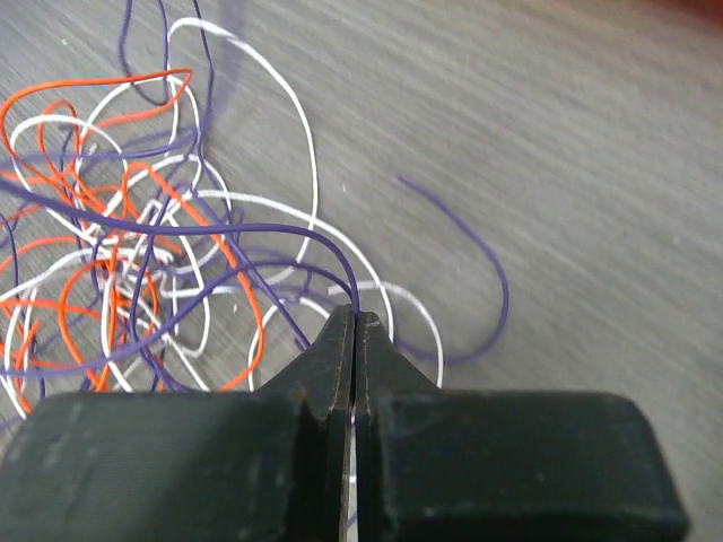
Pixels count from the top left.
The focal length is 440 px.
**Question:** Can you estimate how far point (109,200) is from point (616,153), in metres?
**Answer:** Around 0.262 metres.

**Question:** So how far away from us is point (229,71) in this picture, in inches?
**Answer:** Around 9.9 inches.

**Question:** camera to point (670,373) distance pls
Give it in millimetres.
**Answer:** Around 160 millimetres.

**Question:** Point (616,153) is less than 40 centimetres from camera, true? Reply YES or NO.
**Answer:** YES.

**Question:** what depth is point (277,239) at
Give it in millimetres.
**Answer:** Around 217 millimetres.

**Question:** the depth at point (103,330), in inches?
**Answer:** Around 8.4 inches.

